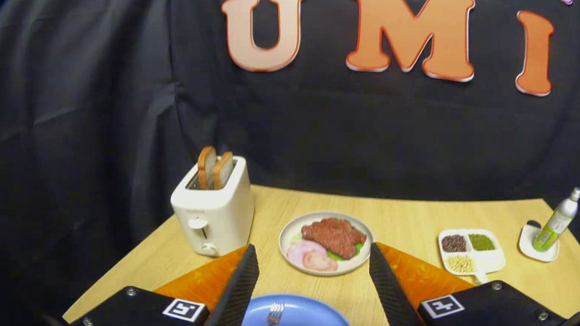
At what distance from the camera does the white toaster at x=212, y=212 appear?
16.4 inches

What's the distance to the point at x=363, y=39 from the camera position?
22.0 inches

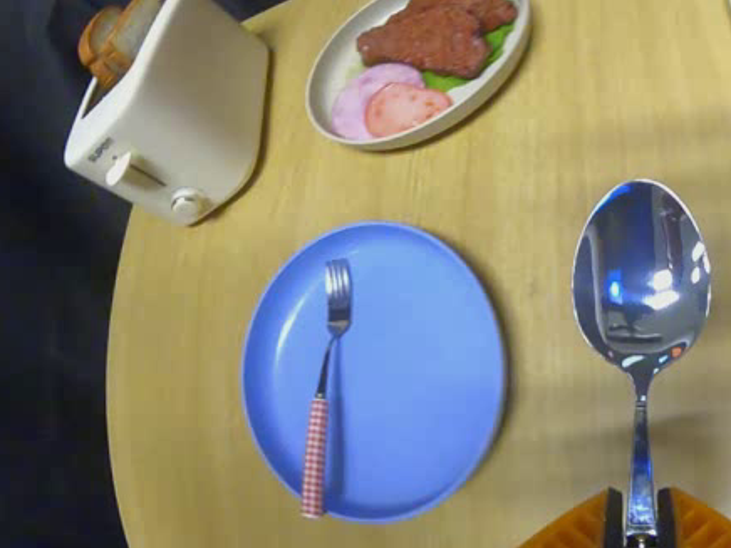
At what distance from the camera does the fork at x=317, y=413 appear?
13.9 inches

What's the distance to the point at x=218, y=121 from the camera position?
18.6 inches

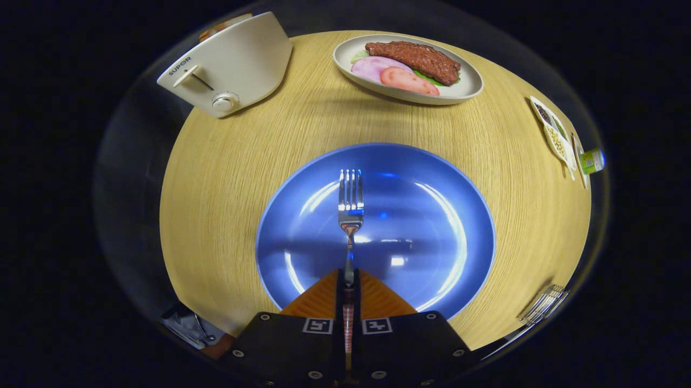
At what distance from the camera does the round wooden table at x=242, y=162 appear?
7.2 inches

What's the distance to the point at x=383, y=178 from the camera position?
6.0 inches

